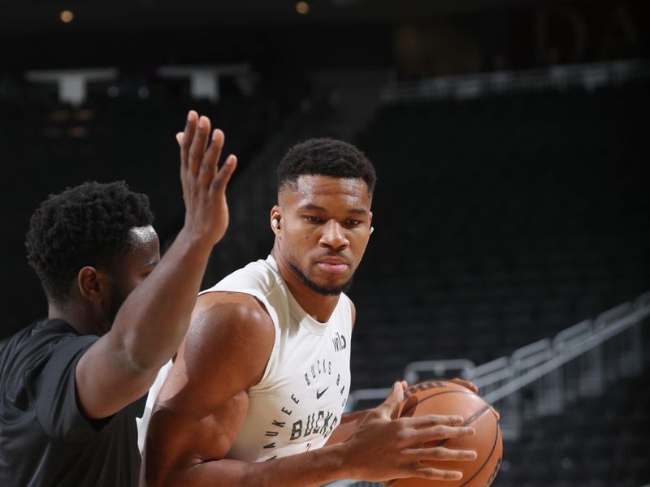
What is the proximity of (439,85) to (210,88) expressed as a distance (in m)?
4.02

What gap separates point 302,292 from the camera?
5414 mm

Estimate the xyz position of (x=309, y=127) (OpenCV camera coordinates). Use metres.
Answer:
(-0.23, -1.79, 29.58)

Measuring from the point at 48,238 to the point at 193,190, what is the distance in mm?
677

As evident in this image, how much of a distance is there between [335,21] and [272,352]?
1181 inches

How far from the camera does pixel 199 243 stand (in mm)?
3393

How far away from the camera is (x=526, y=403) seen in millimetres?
18109

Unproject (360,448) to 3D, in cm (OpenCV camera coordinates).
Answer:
(8, 47, 433)

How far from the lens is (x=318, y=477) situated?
14.7ft

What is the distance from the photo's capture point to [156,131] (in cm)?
2770

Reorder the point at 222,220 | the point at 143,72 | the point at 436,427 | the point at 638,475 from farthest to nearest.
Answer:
the point at 143,72, the point at 638,475, the point at 436,427, the point at 222,220

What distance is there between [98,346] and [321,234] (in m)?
1.75

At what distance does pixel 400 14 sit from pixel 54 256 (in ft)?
98.3

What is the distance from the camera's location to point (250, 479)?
4.62m

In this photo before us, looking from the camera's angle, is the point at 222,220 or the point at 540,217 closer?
the point at 222,220

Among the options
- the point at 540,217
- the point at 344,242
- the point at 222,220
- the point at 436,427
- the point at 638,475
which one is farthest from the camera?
the point at 540,217

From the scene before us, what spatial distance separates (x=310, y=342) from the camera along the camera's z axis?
211 inches

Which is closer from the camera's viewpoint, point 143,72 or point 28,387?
point 28,387

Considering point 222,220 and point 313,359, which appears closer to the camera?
point 222,220

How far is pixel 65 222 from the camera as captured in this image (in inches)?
159

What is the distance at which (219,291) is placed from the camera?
5039 mm

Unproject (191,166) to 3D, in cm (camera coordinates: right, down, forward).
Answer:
(-24, -14, 342)

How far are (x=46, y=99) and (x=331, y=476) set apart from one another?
27.3 m
